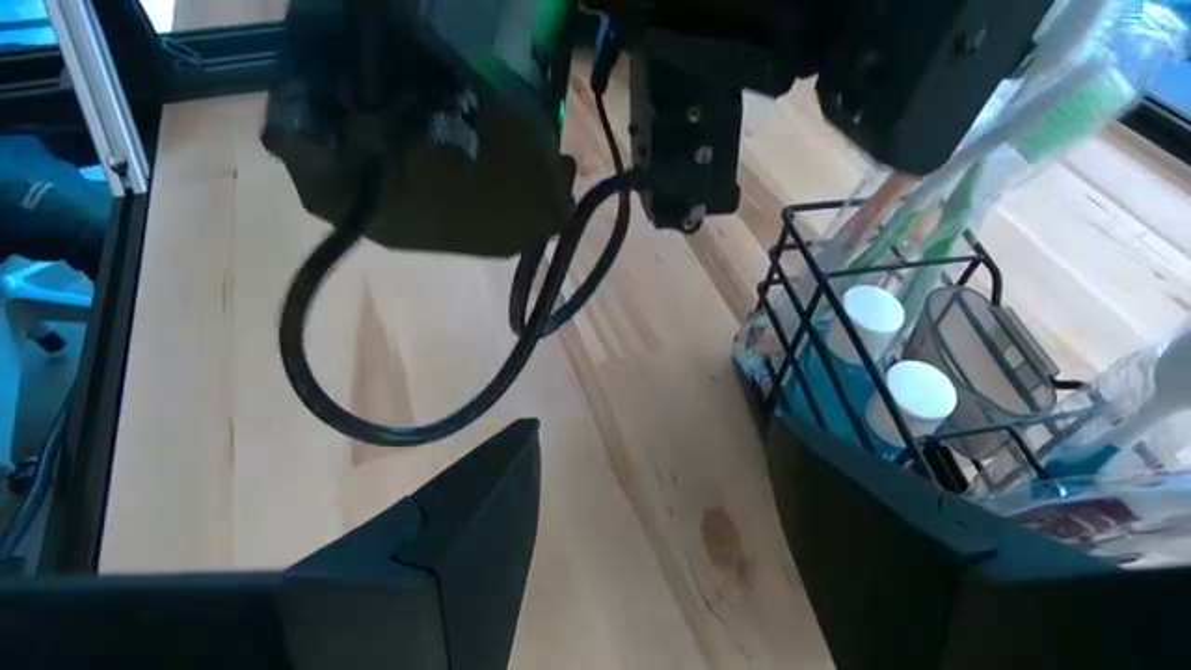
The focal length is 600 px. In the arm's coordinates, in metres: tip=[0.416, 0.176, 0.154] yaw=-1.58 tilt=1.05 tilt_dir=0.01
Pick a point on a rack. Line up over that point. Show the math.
Rack: at (832, 337)
Where the gripper would land: (643, 646)
Offset right in the image ≈ 0.071 m
Offset up in the image ≈ 0.087 m
Image right, in the arm's axes = (cos(yaw), sin(yaw)) = (cos(-1.58), sin(-1.58)) = (-0.009, -1.000)
Image up, in the arm's axes = (-sin(yaw), cos(yaw)) = (1.000, -0.009)
Move = offset right × image right + offset up × image up = 0.071 × (-0.009, -1.000) + 0.087 × (1.000, -0.009) = (0.086, -0.072) m
Goal = tip + move = (0.416, 0.176) + (0.086, -0.072) = (0.502, 0.104) m
Distance to move = √(0.086² + (-0.072)²) = 0.112 m
Already lined up (within 0.02 m)? 0.112 ≥ 0.02, so no
